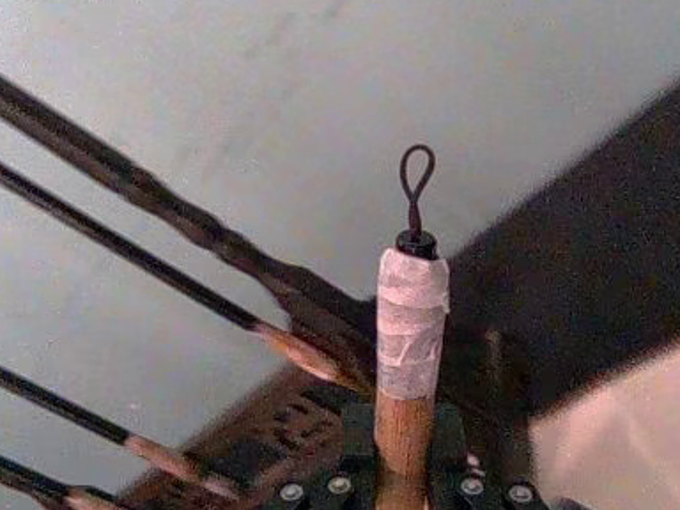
From where the camera is, is the spot at [278, 112] the more distant one compared to the spot at [622, 257]? Answer yes or no. Yes
How far into the scene is the spot at [7, 158], counting from the camera? I need it in centimetres. 47.0 cm
Tell me the distance from the camera to the spot at [638, 332]. I need it in centimetres. 29.9 cm
Compared with the spot at [312, 285], is the spot at [238, 128] closer to the camera? Answer yes or no. No
60 cm: is the spot at [78, 71] farther than that from the camera? Answer yes or no. No
